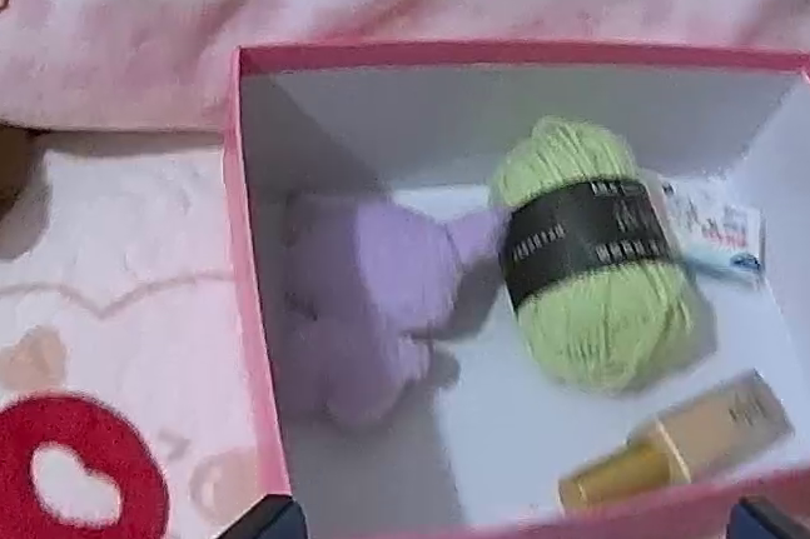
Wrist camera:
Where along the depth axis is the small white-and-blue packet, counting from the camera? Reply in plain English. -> Approximately 47.1 cm.
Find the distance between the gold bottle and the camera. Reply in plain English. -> Depth: 39.0 cm.
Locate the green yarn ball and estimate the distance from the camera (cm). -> <600, 263>, 38.3 cm
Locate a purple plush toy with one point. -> <362, 307>
